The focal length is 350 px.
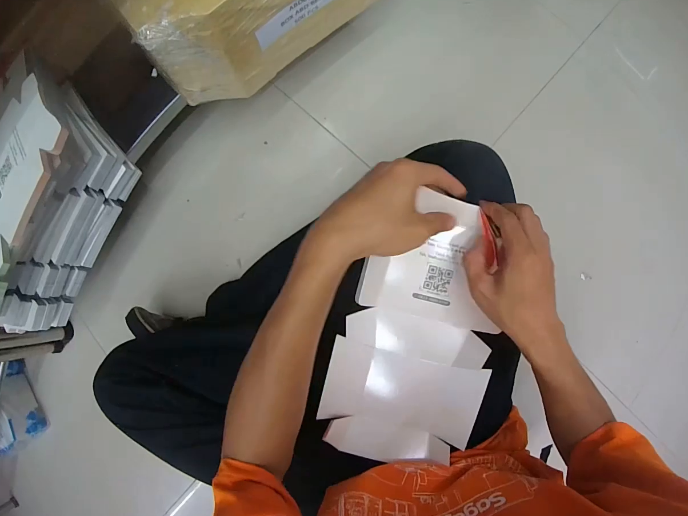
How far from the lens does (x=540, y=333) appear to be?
0.266m

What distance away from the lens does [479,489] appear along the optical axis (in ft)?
0.923

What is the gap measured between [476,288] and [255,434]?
9.12 inches

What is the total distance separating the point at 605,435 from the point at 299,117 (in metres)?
0.633

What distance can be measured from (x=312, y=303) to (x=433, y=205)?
0.540 ft

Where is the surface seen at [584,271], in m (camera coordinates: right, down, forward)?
(0.434, 0.031, 0.529)

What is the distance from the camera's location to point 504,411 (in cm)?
39.6

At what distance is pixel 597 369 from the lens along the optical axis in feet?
1.681

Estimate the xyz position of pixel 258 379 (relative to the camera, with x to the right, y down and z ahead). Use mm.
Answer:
(-70, 96, 261)

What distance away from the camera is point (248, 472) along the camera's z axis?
0.822ft

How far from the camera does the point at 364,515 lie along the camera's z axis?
0.266 meters

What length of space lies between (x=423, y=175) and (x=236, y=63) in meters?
0.269

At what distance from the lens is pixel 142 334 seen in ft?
1.474

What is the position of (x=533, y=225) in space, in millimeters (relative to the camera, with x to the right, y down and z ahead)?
(172, -29, 285)

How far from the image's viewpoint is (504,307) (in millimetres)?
275

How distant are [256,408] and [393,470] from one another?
0.181 meters

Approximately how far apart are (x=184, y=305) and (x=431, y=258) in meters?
0.385

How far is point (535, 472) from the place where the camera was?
0.311 meters
